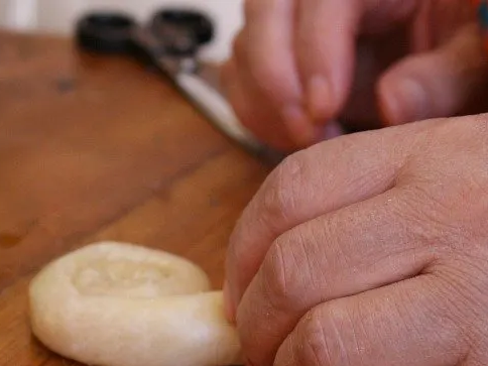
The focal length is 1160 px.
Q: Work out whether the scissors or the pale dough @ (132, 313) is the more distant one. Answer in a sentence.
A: I think the scissors.
